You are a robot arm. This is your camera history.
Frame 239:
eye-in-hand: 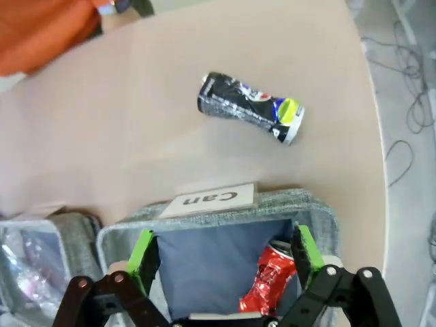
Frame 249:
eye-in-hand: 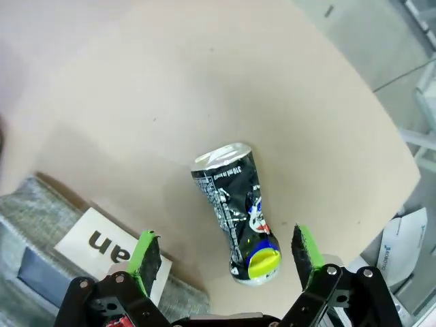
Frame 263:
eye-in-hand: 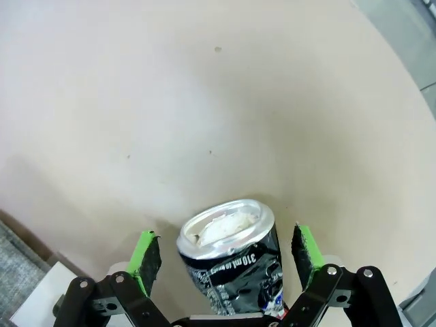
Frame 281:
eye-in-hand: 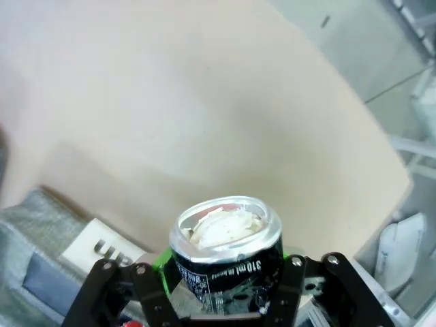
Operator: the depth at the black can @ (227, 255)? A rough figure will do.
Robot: 10 centimetres
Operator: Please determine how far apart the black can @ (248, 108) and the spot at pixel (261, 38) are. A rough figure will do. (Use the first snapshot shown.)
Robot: 13 centimetres
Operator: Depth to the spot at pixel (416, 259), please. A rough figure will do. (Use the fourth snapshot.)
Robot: 127 centimetres
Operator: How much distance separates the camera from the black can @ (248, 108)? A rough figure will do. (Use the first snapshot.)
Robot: 28 centimetres
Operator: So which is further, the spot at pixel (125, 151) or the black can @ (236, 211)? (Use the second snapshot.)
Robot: the spot at pixel (125, 151)
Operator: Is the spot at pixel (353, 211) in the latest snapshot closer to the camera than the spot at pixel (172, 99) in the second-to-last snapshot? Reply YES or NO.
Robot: NO
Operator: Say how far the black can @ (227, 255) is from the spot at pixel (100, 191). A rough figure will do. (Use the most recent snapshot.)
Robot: 21 centimetres
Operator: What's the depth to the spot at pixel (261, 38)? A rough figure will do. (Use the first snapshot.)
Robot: 32 centimetres
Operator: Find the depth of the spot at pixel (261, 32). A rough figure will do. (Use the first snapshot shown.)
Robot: 32 centimetres
